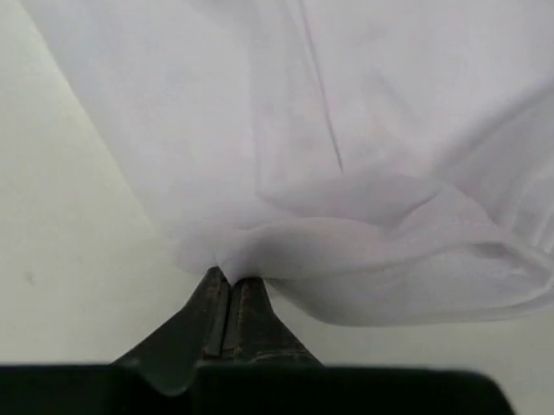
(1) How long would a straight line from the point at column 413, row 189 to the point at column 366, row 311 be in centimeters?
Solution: roughly 6.1 centimeters
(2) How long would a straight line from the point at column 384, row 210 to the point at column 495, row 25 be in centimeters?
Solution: roughly 9.5 centimeters
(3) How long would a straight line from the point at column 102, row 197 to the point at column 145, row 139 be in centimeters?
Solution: roughly 3.4 centimeters
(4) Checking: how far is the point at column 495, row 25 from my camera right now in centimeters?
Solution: roughly 22.9 centimeters
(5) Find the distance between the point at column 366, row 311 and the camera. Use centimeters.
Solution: roughly 23.9 centimeters
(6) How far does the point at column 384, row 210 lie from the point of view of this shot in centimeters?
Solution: roughly 23.3 centimeters
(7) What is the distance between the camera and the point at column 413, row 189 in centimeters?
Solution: roughly 23.7 centimeters
